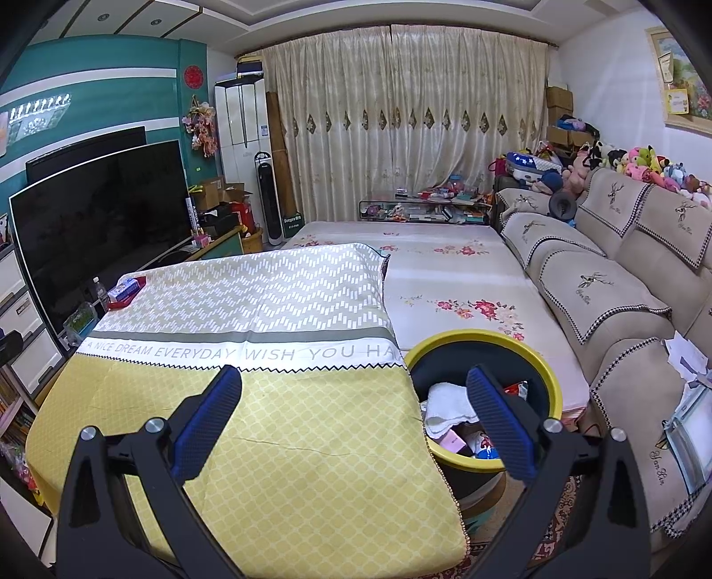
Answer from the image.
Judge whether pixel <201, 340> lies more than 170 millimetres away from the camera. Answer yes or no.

Yes

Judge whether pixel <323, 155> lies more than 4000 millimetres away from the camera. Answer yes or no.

No

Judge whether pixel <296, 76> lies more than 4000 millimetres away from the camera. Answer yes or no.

No

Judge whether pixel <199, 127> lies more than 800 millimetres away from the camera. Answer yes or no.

Yes

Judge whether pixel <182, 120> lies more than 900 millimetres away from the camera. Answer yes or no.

Yes

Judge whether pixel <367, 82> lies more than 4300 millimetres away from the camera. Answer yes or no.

No

